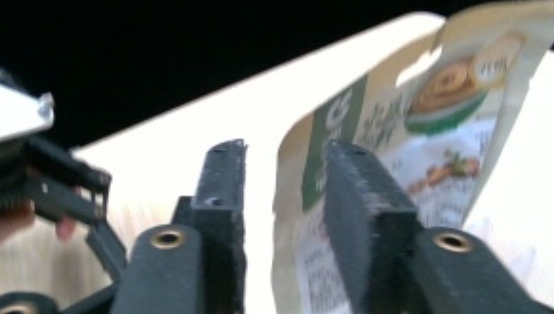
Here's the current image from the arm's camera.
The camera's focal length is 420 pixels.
### Depth reading at the spot at (42, 168)? Tell me briefly.
About 9.4 inches from the camera.

### Is the spot at (191, 67) farther from the camera than the spot at (42, 189), or is it the other way around? Answer in a sentence.
The spot at (191, 67) is deeper.

### How far from the spot at (158, 54) is the spot at (324, 67)? Tell me briefly.
Estimated: 23.7 inches.

### delta depth the spot at (246, 2) vs the spot at (172, 170)? Tell me briefly.
Looks like 24.1 inches.

### Guess how far the spot at (324, 67) is from the lens. Answer in a sentence.
The camera is 19.7 inches from the spot at (324, 67).

### Can you estimate how far the spot at (42, 168) is from the spot at (172, 170)? Tell me briefly.
Close to 6.3 inches.

### If I drew a straight line from the spot at (191, 67) to the spot at (42, 189), how long would it be? Tell me briefly.
Around 33.1 inches, point to point.

### Say the depth of the spot at (158, 54). Answer in a sentence.
It's about 38.3 inches away.

